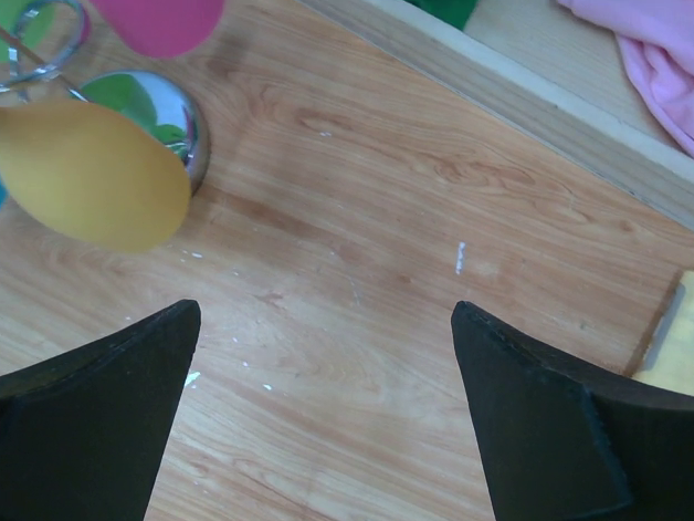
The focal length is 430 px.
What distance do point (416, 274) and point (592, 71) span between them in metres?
0.230

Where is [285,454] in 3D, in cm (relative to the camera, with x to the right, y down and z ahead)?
(-4.8, 15.2, 33.7)

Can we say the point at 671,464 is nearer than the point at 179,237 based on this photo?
Yes

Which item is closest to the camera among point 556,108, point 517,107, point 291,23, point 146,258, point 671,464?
point 671,464

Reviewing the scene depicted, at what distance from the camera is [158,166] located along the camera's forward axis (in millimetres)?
256

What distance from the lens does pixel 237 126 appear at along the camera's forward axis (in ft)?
1.252

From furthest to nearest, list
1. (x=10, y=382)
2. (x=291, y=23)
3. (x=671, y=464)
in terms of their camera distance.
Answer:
(x=291, y=23)
(x=10, y=382)
(x=671, y=464)

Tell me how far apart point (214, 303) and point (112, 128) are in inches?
6.75

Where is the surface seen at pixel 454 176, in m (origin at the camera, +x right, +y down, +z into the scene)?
(0.091, -0.071, 0.362)

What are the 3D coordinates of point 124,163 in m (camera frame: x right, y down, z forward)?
(-0.120, -0.053, 0.229)

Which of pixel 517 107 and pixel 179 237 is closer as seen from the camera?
pixel 517 107

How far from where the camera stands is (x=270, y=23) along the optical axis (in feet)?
1.295

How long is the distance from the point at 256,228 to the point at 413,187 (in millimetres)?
137

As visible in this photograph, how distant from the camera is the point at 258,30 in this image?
395 millimetres

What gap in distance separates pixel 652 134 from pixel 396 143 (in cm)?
20.8

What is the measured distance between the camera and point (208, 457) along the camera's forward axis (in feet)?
1.116

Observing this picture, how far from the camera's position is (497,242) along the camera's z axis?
35.1 cm

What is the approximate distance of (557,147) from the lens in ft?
1.162

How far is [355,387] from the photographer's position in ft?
1.120

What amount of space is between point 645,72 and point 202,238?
0.393 meters

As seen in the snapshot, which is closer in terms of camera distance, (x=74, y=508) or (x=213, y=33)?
(x=74, y=508)

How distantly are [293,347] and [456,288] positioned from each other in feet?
0.462

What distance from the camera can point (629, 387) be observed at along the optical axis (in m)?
0.079
